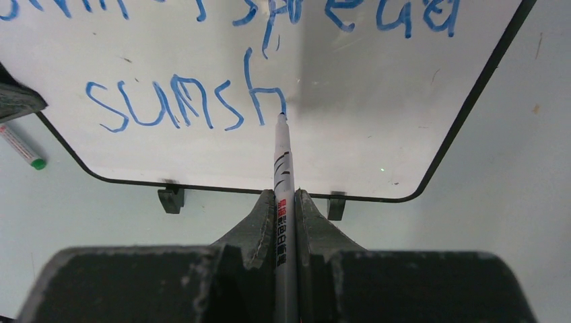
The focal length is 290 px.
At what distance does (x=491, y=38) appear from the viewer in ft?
0.487

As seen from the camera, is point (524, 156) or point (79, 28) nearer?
point (79, 28)

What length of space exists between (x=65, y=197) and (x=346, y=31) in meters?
0.316

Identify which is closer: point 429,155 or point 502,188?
point 429,155

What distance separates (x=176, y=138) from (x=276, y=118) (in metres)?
0.081

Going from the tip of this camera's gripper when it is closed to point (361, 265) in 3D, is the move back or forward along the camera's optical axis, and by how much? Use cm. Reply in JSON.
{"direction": "back", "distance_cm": 11.6}

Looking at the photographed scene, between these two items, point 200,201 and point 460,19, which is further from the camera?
point 200,201

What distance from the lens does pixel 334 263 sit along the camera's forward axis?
33mm

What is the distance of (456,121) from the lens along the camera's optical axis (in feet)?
0.624

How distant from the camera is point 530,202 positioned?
275 mm

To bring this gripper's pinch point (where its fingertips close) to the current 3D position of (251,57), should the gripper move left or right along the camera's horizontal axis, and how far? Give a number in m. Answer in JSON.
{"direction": "left", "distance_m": 0.021}

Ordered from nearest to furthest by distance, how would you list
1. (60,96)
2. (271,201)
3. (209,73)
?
(271,201)
(209,73)
(60,96)

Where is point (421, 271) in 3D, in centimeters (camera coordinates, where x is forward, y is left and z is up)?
(3.3, -1.5, -1.2)

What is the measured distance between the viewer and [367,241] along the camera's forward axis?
0.930ft

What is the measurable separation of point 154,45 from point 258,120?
0.254 ft

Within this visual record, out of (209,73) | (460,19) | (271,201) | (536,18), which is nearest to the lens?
(271,201)

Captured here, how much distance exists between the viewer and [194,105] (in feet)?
0.641

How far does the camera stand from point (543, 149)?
0.896 feet

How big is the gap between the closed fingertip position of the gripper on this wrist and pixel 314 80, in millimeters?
75

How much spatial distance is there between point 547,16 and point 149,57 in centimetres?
34.7

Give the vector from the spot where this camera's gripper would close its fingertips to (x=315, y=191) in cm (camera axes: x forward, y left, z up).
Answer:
(11.2, -2.5, -0.8)

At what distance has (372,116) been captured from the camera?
19.4cm

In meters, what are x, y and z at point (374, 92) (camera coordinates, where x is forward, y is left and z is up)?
(0.179, -0.053, 0.044)

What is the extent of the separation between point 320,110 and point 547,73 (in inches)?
9.50

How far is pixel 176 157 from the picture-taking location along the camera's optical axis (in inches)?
9.34

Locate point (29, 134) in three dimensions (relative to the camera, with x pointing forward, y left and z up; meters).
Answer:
(0.295, 0.268, 0.031)

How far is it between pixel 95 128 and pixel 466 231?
0.339 meters
